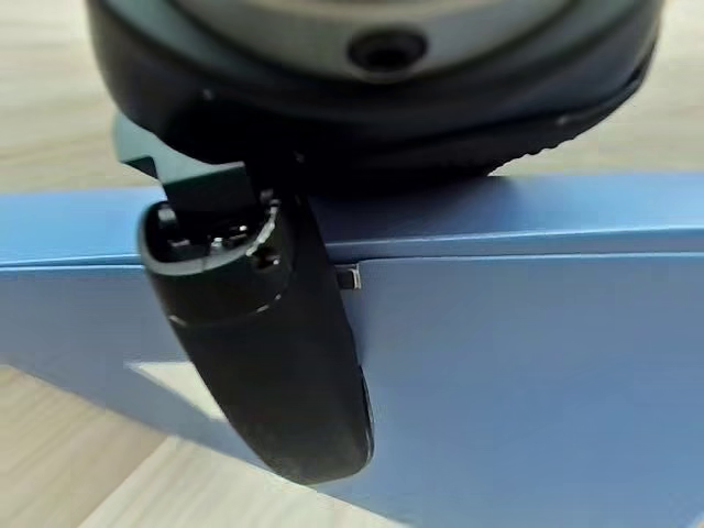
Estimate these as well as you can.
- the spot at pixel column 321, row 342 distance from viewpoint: 71 mm.
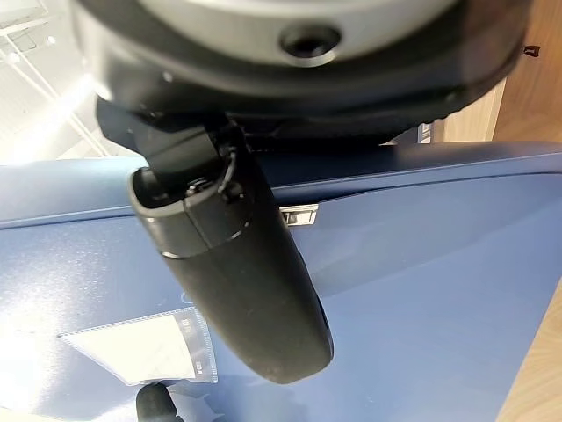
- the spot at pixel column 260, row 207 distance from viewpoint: 69 mm.
